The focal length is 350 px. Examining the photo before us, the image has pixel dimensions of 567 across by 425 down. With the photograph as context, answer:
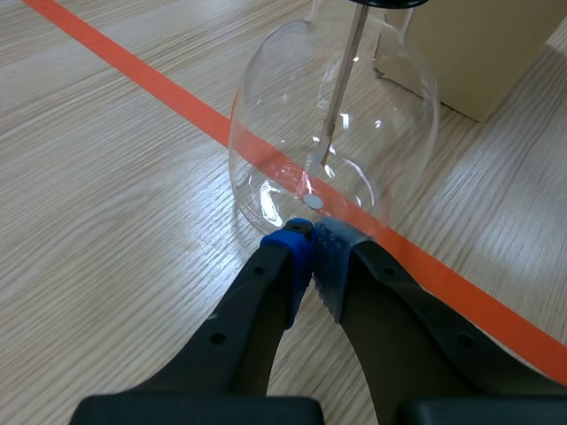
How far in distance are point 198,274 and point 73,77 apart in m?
0.184

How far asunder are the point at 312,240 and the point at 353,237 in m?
0.021

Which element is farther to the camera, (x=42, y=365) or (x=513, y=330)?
(x=513, y=330)

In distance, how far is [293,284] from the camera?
11.2cm

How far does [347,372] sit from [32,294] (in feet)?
0.488

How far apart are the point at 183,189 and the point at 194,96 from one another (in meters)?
0.082

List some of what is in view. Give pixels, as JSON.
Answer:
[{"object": "rod", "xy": [341, 81]}]

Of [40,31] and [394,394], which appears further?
[40,31]

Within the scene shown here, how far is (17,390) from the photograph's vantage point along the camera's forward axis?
0.139 m

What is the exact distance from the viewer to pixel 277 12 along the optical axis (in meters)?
0.321

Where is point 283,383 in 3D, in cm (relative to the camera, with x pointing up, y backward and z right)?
(-7.0, -14.9, -0.1)

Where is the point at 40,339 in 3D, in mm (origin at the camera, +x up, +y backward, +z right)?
(-52, -150, -107)

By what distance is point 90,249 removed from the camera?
0.574 ft

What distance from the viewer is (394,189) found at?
21.0 centimetres

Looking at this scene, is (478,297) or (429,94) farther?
(429,94)

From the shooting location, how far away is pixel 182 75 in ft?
0.844

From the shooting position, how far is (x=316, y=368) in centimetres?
15.3

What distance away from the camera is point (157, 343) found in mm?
153
